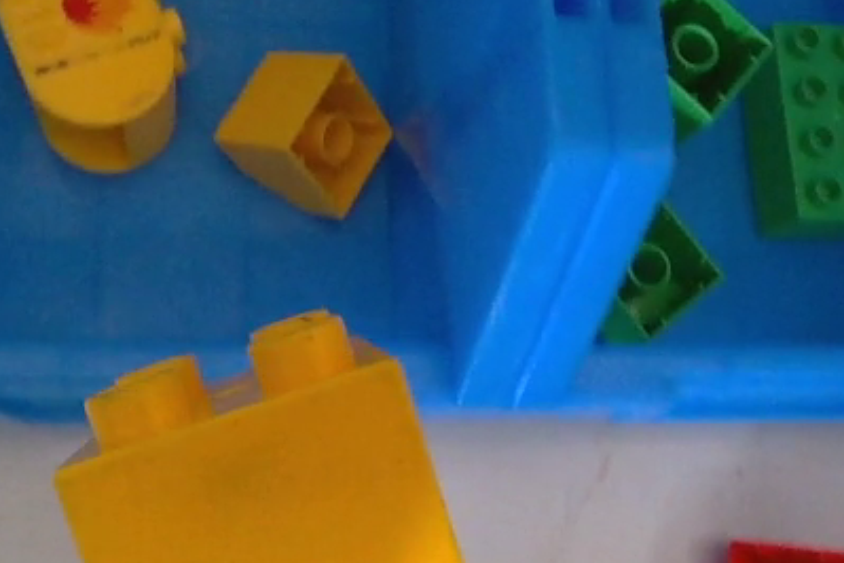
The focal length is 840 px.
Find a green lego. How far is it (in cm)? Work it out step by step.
Position in the image: (813, 128)
Edges: (797, 24), (829, 235)
Apparent size = √((829 − 797)² + (235 − 24)²) = 213 px
Physical size ≈ 6.5 cm
Distance = focal length × physical size ÷ apparent size = 840 × 6.5 ÷ 213 = 25.6 cm
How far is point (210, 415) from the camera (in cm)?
7.3
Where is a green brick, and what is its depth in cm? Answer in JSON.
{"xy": [671, 269], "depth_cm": 23.7}
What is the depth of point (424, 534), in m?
0.073
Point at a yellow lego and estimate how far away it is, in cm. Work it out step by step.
Position in the image: (305, 132)
Edges: (248, 87), (376, 166)
Apparent size = √((376 − 248)² + (166 − 87)²) = 150 px
Physical size ≈ 4.2 cm
Distance = focal length × physical size ÷ apparent size = 840 × 4.2 ÷ 150 = 23.5 cm
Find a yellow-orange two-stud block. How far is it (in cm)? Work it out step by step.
Position in the image: (94, 39)
Edges: (17, 63), (160, 4)
Apparent size = √((160 − 17)² + (63 − 4)²) = 155 px
Physical size ≈ 3.8 cm
Distance = focal length × physical size ÷ apparent size = 840 × 3.8 ÷ 155 = 20.6 cm
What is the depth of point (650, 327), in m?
0.233
